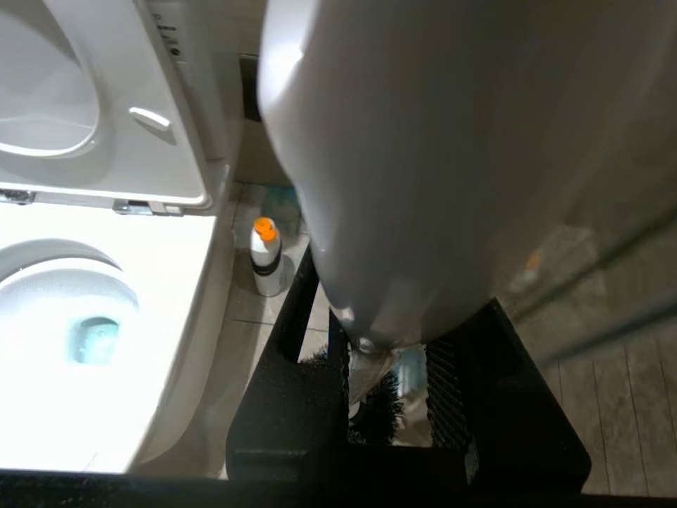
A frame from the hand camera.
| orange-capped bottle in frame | 1 |
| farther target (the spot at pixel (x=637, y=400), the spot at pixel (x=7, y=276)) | The spot at pixel (x=637, y=400) |
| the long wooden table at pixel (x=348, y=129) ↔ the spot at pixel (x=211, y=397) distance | Long wooden table not visible |
